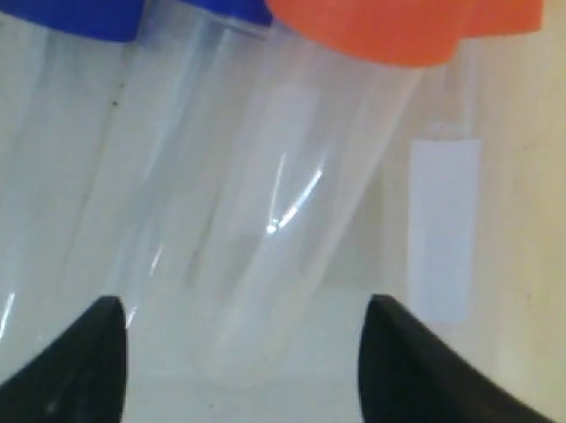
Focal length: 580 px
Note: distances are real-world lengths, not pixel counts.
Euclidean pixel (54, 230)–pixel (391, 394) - 10 cm
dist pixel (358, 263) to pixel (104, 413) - 9 cm
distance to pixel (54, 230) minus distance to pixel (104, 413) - 6 cm
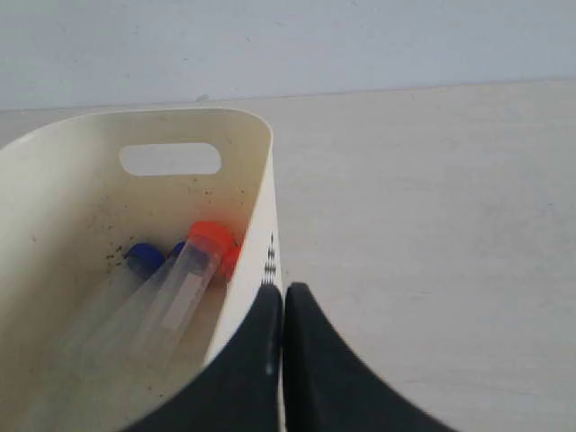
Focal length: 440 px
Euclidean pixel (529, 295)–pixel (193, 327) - 25 cm
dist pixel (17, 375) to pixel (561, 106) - 61 cm
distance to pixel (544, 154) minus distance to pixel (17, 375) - 18 cm
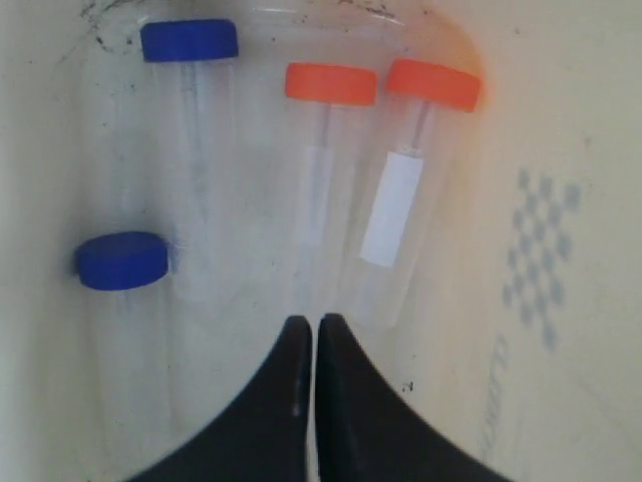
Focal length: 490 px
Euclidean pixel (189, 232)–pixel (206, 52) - 8 cm
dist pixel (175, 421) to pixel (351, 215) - 13 cm
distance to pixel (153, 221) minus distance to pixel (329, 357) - 12 cm
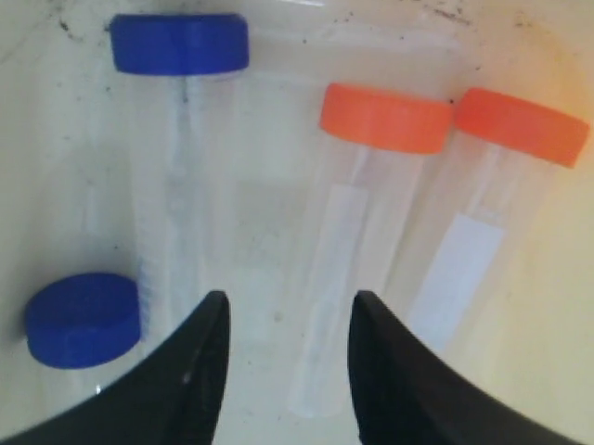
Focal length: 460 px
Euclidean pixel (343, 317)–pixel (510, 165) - 8 cm
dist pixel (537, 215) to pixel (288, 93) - 9 cm
